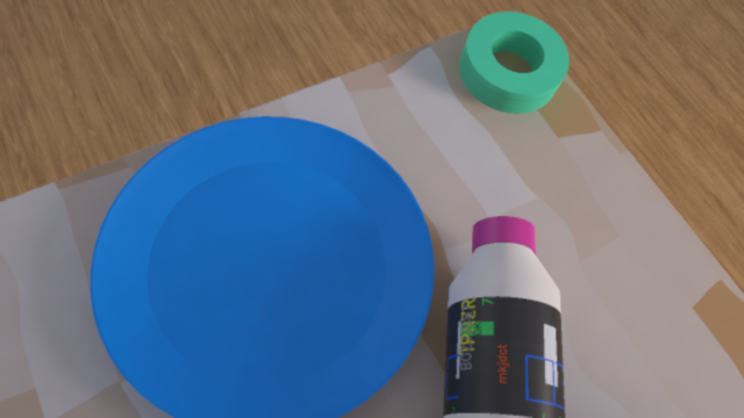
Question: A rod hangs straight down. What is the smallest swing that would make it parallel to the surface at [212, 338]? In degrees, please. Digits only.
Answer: 90

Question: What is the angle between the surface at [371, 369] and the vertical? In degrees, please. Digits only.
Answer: 64

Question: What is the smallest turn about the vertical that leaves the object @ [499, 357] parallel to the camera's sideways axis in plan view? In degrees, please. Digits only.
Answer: 84

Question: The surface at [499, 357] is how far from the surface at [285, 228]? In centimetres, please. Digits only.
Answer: 12.4

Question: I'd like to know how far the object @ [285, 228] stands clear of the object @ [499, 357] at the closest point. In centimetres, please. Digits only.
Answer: 0.8

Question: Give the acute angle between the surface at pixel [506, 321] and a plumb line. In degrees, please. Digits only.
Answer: 75

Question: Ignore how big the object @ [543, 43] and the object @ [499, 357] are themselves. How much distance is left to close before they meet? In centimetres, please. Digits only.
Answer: 8.9

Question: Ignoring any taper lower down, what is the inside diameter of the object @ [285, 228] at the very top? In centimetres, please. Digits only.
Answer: 15.8

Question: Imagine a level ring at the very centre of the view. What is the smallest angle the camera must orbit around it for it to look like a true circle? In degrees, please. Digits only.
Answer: 26

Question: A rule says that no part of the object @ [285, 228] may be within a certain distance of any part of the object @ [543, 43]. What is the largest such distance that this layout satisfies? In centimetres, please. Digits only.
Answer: 7.8

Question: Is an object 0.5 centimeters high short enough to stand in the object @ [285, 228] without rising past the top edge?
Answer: yes

